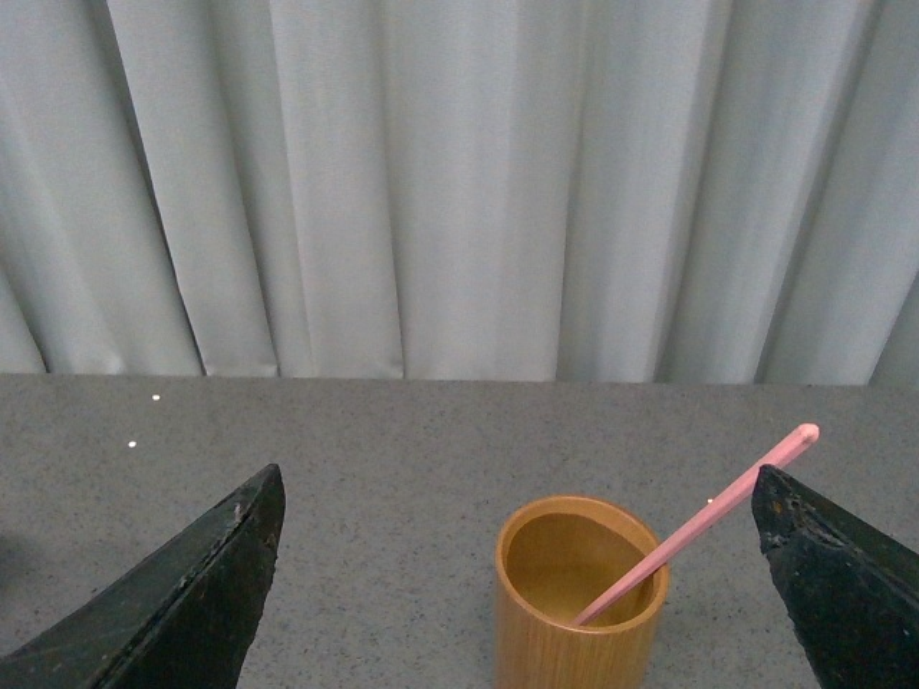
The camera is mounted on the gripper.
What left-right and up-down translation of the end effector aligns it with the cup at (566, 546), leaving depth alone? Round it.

For the TCP to aim directly at the cup, the required in-plane correction is 2 inches right and 7 inches down.

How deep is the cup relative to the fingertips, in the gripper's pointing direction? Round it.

For the fingertips to be even with the cup, the arm must advance 6 inches.

